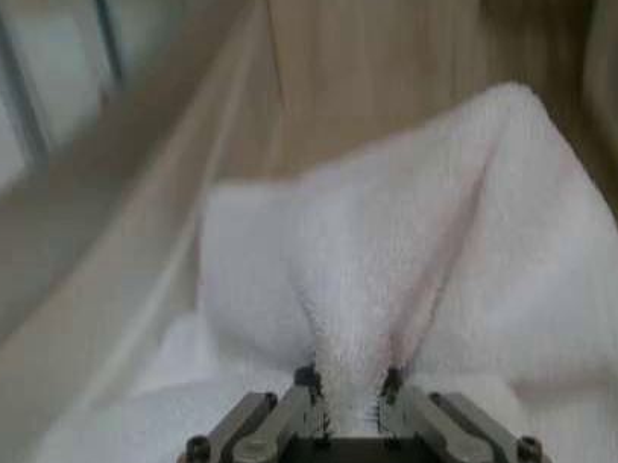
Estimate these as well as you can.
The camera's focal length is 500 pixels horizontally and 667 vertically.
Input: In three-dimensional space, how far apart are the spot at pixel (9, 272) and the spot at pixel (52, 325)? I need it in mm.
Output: 29
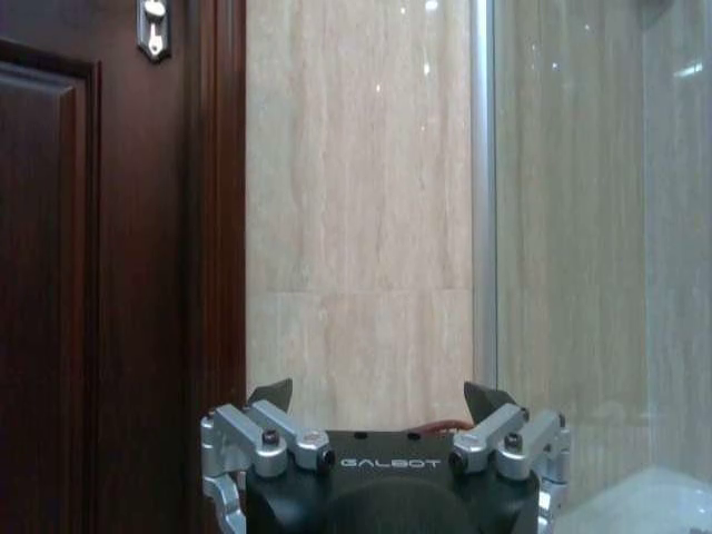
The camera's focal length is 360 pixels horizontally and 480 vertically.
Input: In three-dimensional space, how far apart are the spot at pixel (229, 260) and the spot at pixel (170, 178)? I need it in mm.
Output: 178
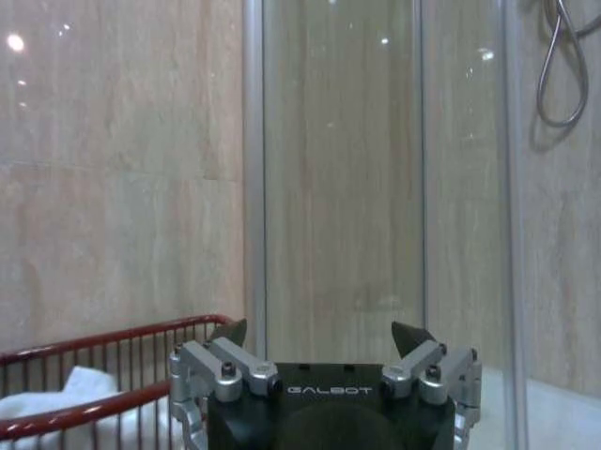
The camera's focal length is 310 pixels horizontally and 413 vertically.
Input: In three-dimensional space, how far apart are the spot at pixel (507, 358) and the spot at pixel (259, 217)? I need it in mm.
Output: 462
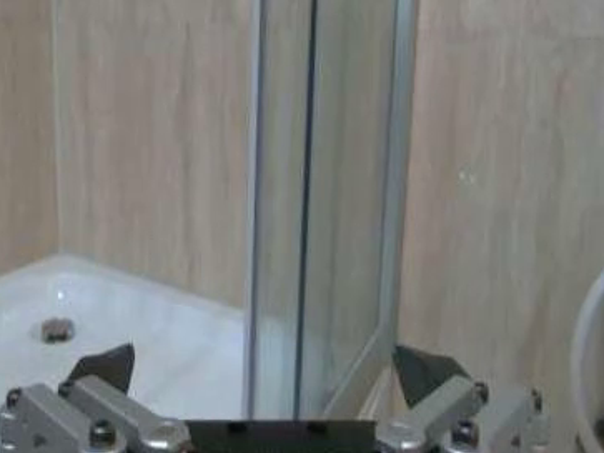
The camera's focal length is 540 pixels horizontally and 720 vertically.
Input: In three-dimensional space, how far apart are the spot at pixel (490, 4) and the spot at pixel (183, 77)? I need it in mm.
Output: 610
